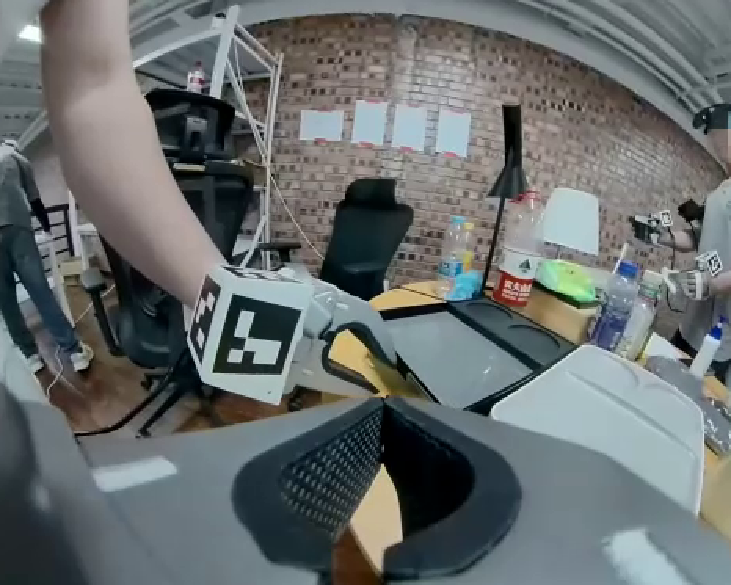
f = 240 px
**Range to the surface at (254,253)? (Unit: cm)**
166.4

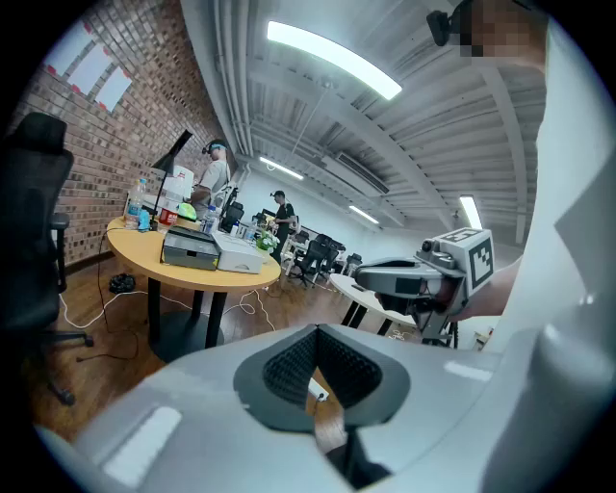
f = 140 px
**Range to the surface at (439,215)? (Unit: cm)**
239.4

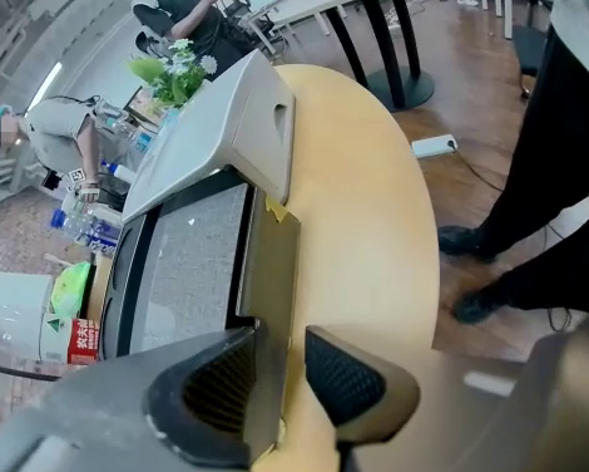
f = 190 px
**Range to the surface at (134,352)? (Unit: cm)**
12.2

